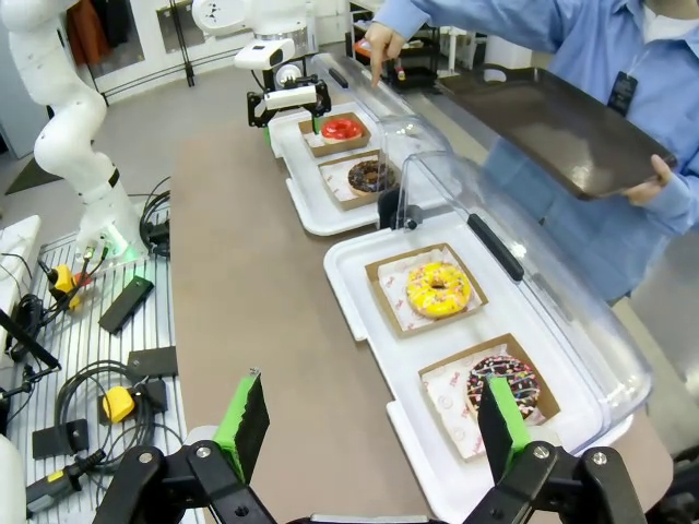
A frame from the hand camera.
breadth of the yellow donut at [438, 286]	9.0 centimetres.
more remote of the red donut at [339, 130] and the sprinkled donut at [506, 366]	The red donut.
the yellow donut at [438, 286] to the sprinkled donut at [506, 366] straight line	15.6 centimetres.
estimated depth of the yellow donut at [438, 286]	56.0 centimetres.
